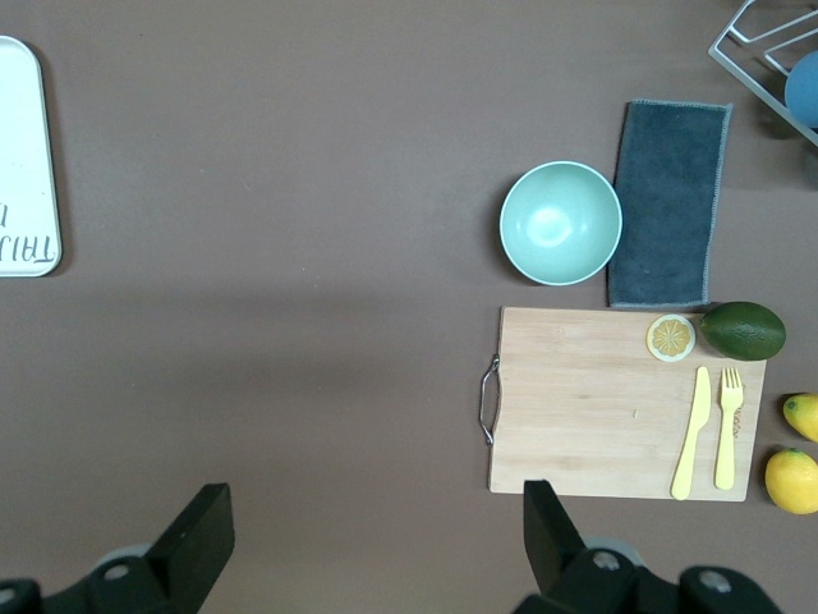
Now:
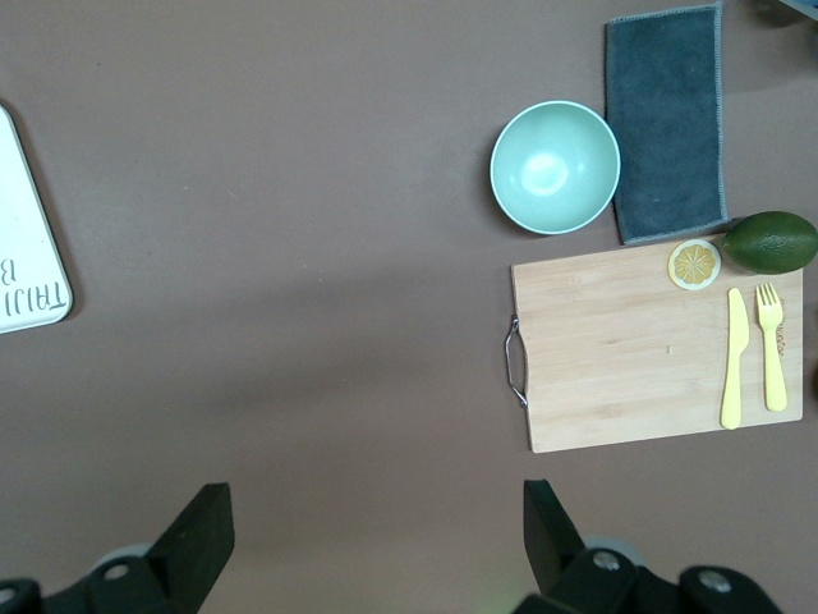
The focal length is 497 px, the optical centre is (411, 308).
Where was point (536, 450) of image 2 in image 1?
[493, 490]
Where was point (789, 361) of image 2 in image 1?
[741, 444]
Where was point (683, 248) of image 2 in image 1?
[663, 321]
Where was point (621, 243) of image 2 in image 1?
[608, 305]
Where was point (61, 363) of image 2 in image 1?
[33, 319]
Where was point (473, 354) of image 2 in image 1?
[450, 385]
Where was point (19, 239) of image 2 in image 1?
[19, 187]
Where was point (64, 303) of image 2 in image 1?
[51, 259]
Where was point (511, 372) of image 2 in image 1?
[483, 409]
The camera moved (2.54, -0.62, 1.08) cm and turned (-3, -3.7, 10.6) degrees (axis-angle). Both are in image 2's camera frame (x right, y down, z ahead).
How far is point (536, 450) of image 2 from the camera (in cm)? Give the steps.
Same point in image 1: (493, 490)
Lens distortion: small
With the camera's turn undone = (493, 490) rotated by (3, 3.7, -10.6) degrees = (554, 443)
Parallax in x = 554 - 536 = 18 px
Pixels from centre = 554 - 411 = 143 px
Depth = (focal length × move right - pixels from centre × move ahead) / parallax = (497 × 2.54 - 143 × 1.08) / 18 = (1262.38 - 154.44) / 18 = 1107.94 / 18 = 61.6 cm
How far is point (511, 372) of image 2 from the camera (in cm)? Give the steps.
Same point in image 1: (483, 409)
Lens distortion: small
With the camera's turn undone = (483, 409) rotated by (3, 3.7, -10.6) degrees = (530, 365)
Parallax in x = 530 - 511 = 19 px
Pixels from centre = 530 - 411 = 119 px
Depth = (focal length × move right - pixels from centre × move ahead) / parallax = (497 × 2.54 - 119 × 1.08) / 19 = (1262.38 - 128.52) / 19 = 1133.86 / 19 = 59.7 cm
